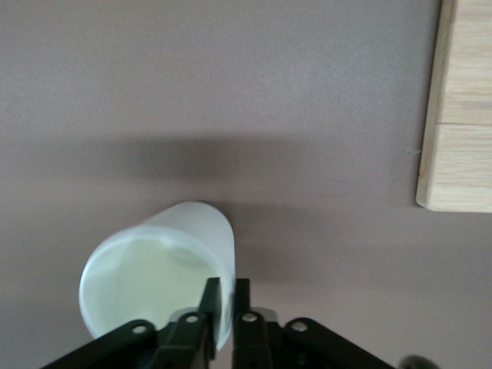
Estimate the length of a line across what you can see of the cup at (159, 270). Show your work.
Real span: about 7.4 cm
Edge pixels: (86, 264), (235, 278)
Apparent span = sqrt((235 - 86)^2 + (278 - 264)^2) = 150 px
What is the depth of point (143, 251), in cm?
19.0
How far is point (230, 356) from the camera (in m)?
0.234
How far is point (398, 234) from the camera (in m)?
0.205
